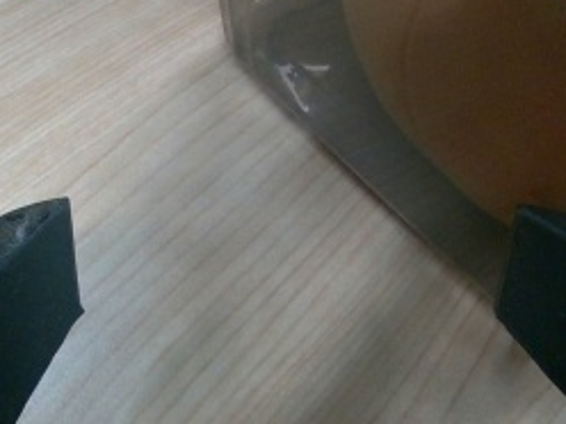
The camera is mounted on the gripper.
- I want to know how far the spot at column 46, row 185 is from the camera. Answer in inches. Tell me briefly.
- Roughly 5.7 inches.
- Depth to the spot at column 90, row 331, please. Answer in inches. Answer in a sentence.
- I'd estimate 5.0 inches.
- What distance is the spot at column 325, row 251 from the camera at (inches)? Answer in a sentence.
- It's about 5.7 inches away.
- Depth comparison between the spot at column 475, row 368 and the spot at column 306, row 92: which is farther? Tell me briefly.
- the spot at column 306, row 92
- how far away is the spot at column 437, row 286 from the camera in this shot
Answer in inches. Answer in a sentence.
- It's 5.6 inches away.
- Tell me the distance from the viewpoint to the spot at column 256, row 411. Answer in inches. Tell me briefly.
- Roughly 4.8 inches.
